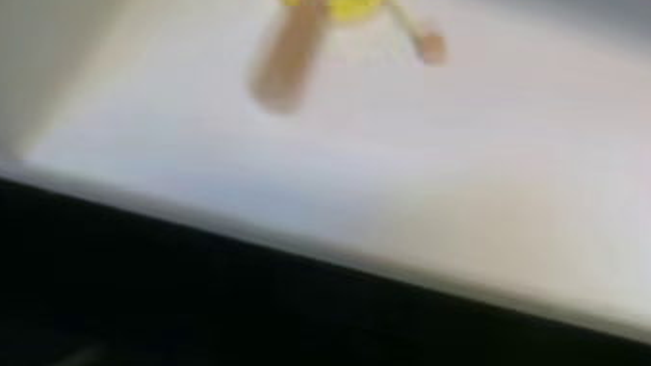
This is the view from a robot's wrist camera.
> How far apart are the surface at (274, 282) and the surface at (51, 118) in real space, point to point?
113 mm
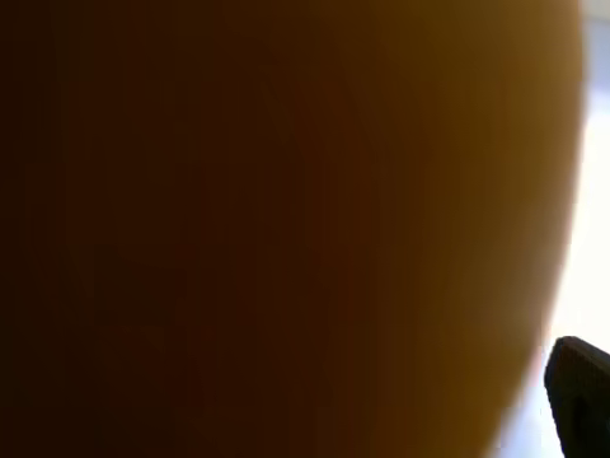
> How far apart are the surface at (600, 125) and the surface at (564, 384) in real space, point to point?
127 mm
